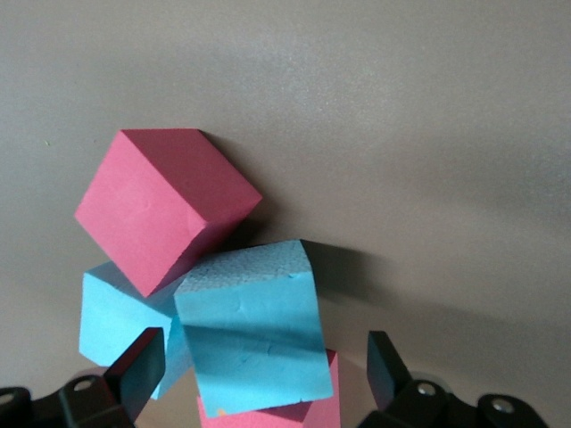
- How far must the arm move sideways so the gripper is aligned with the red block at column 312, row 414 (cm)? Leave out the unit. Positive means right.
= 2.2
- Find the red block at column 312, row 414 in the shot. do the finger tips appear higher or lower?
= higher
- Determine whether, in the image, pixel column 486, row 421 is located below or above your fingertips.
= below
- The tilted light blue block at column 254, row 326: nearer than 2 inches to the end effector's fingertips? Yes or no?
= yes
